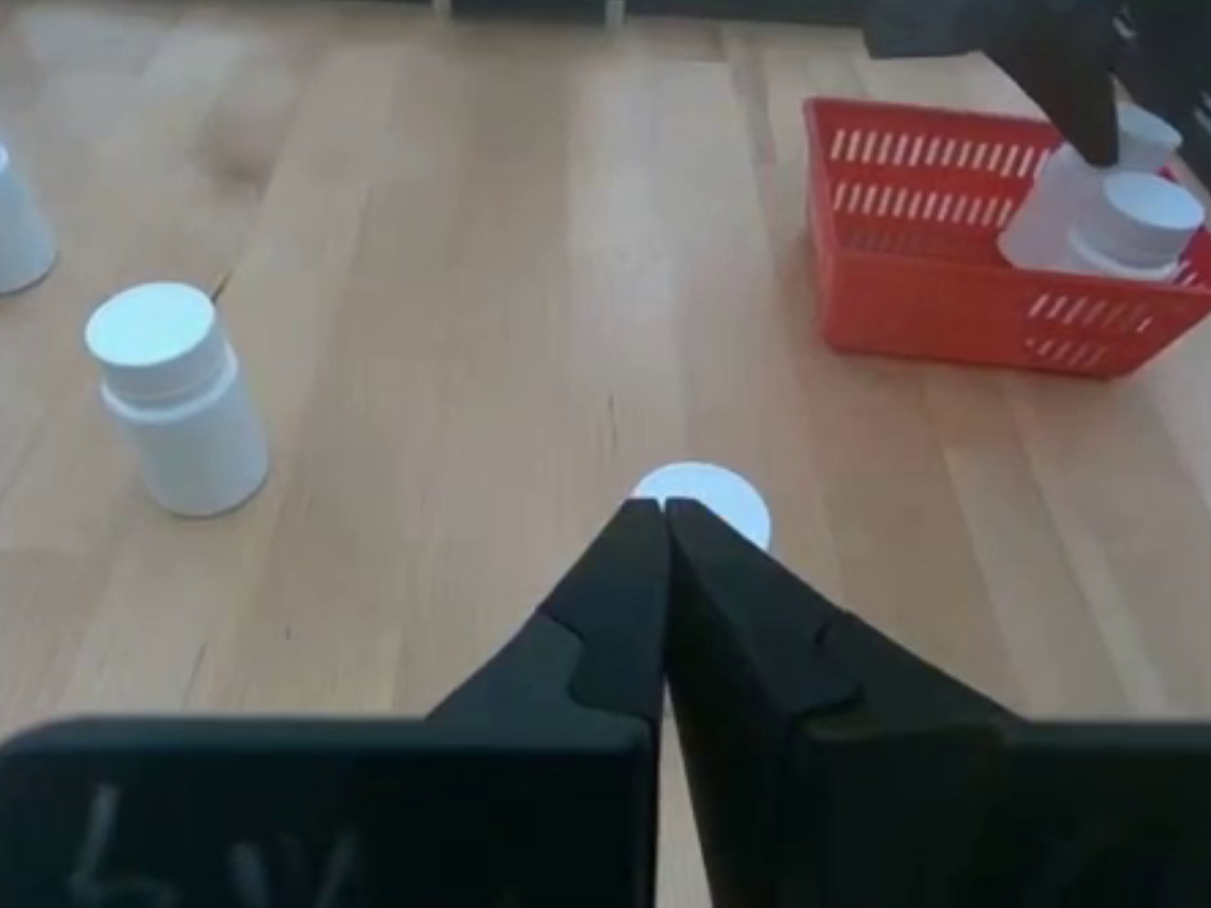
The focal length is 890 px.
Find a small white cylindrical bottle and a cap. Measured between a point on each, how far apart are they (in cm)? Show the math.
Small white cylindrical bottle: at (178, 402), depth ≈ 26.2 cm
Cap: at (154, 334), depth ≈ 25.6 cm
Gap in the image plane ≈ 2.0 cm
Depth gap = 26.2 - 25.6 = 0.6 cm
Distance = √(gap in the image plane² + depth gap²) = √(2.0² + 0.6²) = 2.1 cm
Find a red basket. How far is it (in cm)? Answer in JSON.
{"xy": [923, 173], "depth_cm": 40.3}
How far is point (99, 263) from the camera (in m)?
0.384
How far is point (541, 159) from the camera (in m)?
0.455
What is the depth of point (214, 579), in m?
0.283
